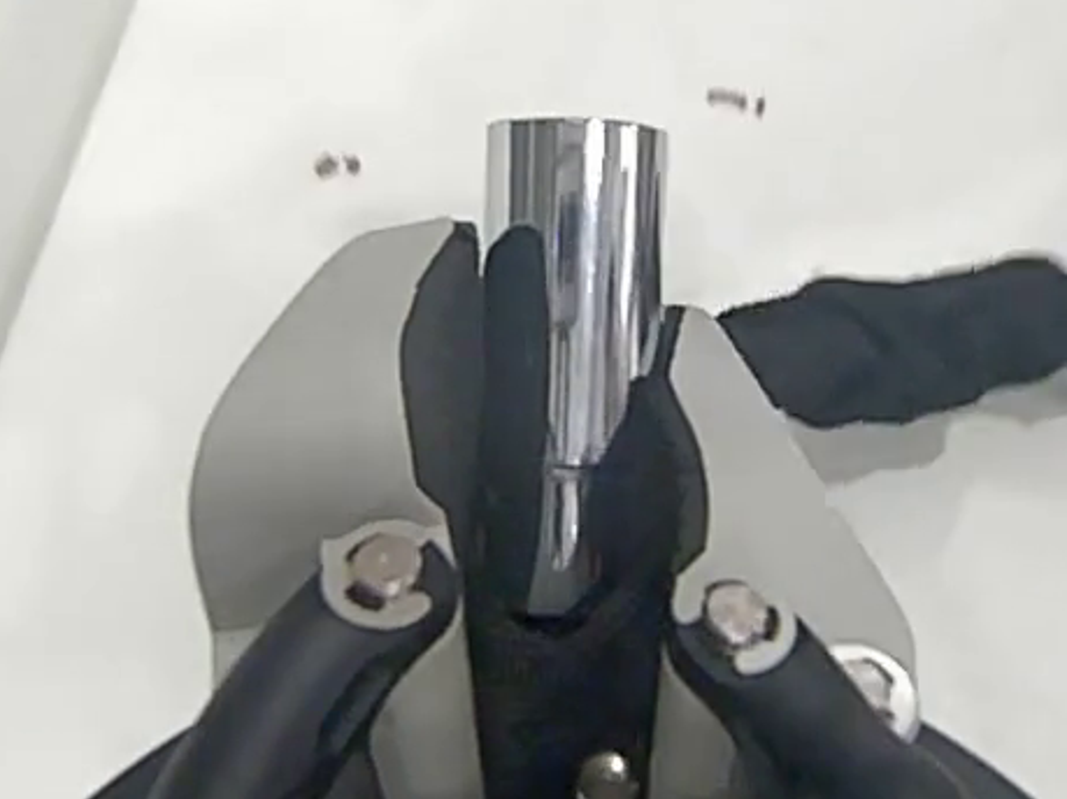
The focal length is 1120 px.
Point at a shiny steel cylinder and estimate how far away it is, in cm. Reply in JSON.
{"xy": [573, 189], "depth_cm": 11.5}
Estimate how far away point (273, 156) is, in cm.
22.6
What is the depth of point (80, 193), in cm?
22.7
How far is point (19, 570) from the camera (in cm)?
18.6
